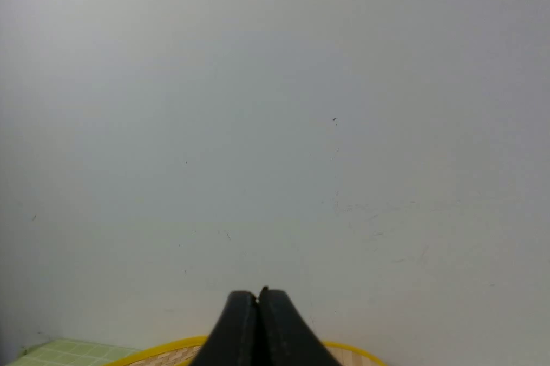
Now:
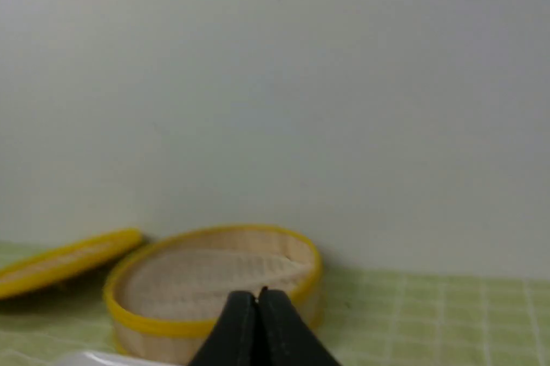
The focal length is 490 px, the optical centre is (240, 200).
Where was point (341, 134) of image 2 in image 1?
[415, 260]
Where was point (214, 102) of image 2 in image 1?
[290, 225]
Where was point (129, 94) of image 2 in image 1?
[214, 214]
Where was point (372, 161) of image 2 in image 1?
[447, 287]
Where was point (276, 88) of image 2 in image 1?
[350, 214]
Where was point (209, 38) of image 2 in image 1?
[287, 169]
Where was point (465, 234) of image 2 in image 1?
out of view
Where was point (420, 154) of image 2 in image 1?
[496, 282]
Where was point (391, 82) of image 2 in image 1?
[462, 214]
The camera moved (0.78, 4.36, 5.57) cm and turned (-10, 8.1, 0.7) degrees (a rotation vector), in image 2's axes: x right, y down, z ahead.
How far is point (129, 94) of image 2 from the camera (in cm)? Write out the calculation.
Match in image 1: (214, 214)
Lens distortion: small
With the camera's turn undone = (214, 214) rotated by (10, -8.1, -0.7) degrees = (142, 128)
Shift in y = 128 − 94 = 34 px
Pixels from centre = 128 − 200 = -72 px
Depth = (focal length × move down − pixels from centre × move ahead) / shift = (490 × 4.36 − (-72) × 5.57) / 34 = (2136.4 − (-401.04)) / 34 = 2537.44 / 34 = 74.6 cm
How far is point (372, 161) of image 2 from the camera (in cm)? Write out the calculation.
Match in image 1: (447, 287)
Lens distortion: small
With the camera's turn undone = (447, 287) rotated by (10, -8.1, -0.7) degrees = (367, 196)
Shift in y = 196 − 161 = 35 px
Pixels from centre = 196 − 200 = -4 px
Depth = (focal length × move down − pixels from centre × move ahead) / shift = (490 × 4.36 − (-4) × 5.57) / 35 = (2136.4 − (-22.28)) / 35 = 2158.68 / 35 = 61.7 cm
